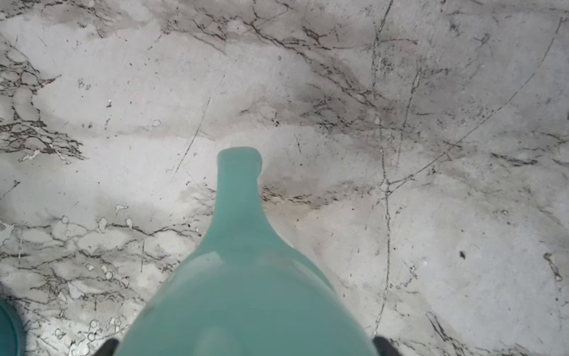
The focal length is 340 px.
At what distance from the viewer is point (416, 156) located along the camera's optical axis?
240 mm

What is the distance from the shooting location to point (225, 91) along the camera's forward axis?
0.750 ft

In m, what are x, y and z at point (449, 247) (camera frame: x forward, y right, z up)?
(0.242, 0.107, -0.042)

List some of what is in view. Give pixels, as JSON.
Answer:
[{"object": "mint dome cap", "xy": [235, 283]}]

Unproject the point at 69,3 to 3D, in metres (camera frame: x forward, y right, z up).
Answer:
(0.218, -0.149, 0.112)

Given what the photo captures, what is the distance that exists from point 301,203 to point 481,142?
0.413 feet

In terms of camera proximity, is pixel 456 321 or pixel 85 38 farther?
pixel 456 321

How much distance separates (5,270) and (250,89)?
0.667 ft

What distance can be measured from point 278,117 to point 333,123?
3.7 cm

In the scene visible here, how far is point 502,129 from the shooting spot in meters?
0.25

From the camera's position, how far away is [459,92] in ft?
0.80

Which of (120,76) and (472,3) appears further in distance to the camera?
(472,3)

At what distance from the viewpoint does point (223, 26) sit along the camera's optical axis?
8.98 inches

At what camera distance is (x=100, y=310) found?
0.22m

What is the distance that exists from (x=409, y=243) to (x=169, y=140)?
173 mm

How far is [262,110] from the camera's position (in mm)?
231

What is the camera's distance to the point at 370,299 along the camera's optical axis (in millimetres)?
238
